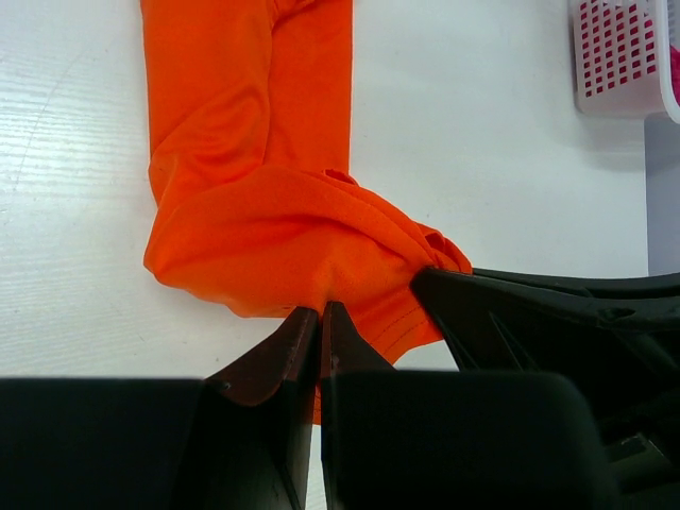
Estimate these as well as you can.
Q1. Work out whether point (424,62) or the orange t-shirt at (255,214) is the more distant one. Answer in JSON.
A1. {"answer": "point (424,62)"}

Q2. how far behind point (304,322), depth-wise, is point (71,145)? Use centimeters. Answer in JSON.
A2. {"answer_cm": 12.5}

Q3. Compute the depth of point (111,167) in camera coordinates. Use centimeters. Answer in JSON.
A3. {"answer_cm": 25.2}

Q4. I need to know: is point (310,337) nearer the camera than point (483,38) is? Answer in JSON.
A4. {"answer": true}

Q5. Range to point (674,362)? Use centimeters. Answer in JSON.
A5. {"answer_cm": 10.8}

